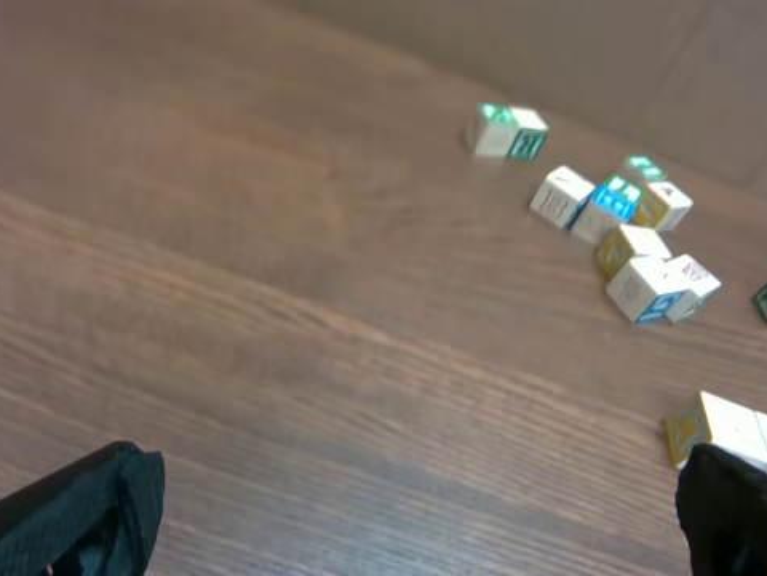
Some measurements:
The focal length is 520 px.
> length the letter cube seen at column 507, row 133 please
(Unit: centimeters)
6.6
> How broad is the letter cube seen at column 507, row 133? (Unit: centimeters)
4.0
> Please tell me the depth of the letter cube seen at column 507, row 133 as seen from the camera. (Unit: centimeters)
42.1
